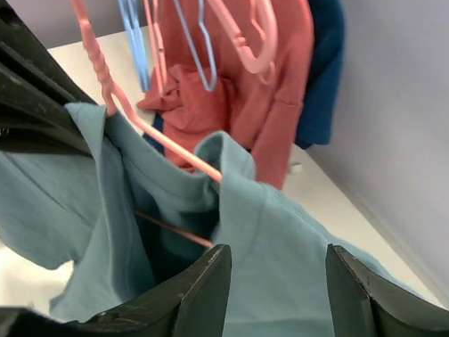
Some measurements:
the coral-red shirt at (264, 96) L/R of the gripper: Left.
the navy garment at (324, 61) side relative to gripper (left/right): Right.
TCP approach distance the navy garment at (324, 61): 12.0 inches.
